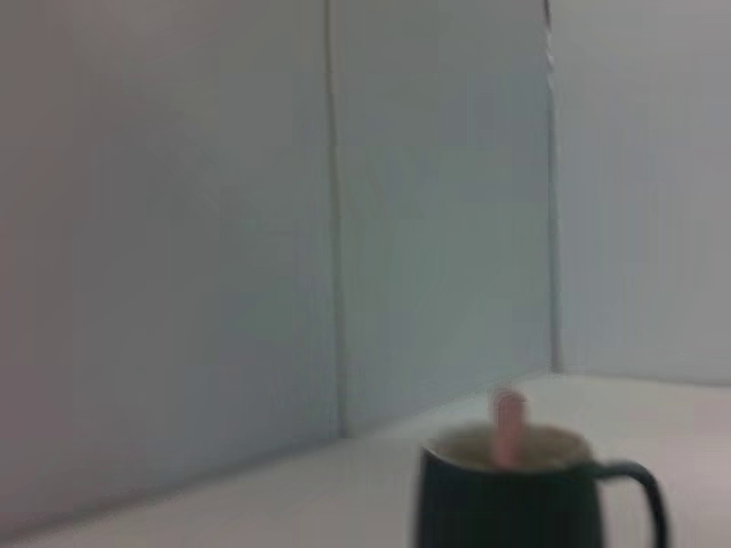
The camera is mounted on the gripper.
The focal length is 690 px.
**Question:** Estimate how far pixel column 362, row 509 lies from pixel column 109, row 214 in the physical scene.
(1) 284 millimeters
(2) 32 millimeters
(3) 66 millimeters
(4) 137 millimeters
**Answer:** (1)

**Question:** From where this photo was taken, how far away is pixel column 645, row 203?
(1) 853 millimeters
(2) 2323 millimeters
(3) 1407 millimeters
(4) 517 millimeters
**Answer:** (1)

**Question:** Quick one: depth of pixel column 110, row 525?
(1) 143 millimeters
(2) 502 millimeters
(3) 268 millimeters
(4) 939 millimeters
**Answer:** (2)

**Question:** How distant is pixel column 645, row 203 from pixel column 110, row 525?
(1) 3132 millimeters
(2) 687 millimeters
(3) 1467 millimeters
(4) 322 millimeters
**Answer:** (2)

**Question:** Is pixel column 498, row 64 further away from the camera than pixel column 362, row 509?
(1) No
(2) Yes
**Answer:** (2)

